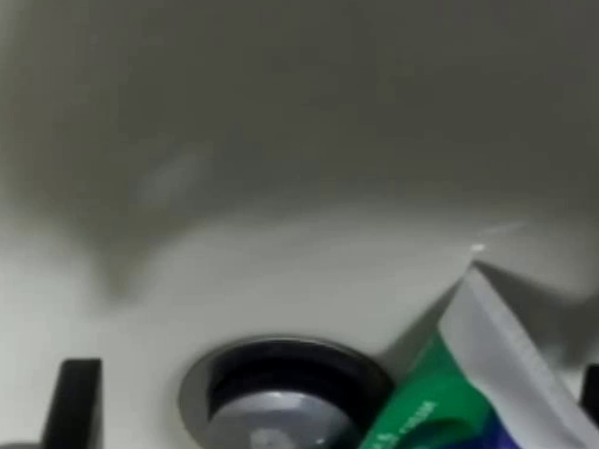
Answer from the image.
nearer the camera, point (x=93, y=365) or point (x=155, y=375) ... Point (x=93, y=365)
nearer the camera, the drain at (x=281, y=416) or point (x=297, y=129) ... Point (x=297, y=129)
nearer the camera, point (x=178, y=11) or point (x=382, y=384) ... Point (x=178, y=11)
